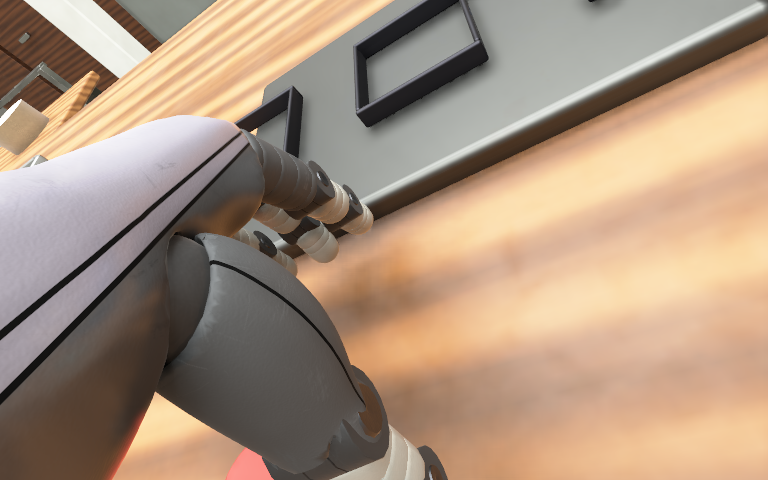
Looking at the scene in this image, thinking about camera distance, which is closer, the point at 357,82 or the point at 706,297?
the point at 706,297

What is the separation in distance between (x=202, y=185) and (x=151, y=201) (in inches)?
0.63

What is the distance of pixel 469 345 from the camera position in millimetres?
169

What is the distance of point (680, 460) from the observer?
120mm

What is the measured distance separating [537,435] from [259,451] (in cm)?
9.0

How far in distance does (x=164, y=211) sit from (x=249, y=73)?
0.405 m

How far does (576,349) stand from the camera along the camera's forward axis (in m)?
0.148

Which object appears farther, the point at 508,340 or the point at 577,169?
the point at 577,169

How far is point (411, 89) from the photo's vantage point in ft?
0.781

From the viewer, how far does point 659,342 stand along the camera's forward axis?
0.136 meters

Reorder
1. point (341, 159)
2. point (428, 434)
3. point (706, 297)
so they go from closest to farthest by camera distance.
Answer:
point (706, 297)
point (428, 434)
point (341, 159)

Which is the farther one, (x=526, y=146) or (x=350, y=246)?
(x=350, y=246)

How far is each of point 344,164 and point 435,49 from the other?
0.083 metres

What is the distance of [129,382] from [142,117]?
58.5cm

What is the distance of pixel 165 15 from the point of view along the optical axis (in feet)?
10.307

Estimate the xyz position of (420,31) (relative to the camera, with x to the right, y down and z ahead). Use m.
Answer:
(0.022, -0.125, 0.280)

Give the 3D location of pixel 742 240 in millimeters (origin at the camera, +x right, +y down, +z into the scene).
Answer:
(106, 0, 139)

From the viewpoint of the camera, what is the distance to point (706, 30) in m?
0.169

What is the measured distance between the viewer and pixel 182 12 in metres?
3.134

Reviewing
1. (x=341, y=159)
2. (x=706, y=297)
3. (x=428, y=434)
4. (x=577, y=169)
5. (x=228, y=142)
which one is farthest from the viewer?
(x=341, y=159)

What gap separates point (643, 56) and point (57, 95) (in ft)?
17.928

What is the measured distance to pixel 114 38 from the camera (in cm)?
292.4

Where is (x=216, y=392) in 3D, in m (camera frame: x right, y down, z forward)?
(-0.027, 0.025, 0.075)
